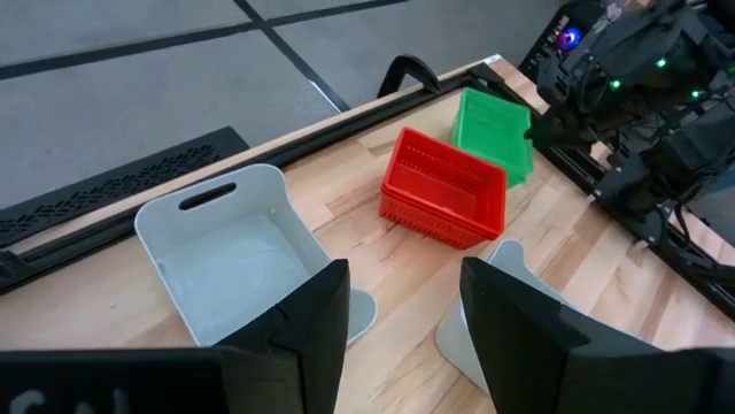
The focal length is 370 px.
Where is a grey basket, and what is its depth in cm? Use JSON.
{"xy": [236, 252], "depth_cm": 39.6}
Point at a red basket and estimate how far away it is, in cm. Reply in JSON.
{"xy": [442, 189], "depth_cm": 53.8}
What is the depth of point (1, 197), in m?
1.097
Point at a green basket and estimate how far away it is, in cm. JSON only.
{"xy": [490, 127], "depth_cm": 62.3}
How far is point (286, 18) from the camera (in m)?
2.110
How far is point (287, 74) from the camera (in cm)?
183.2
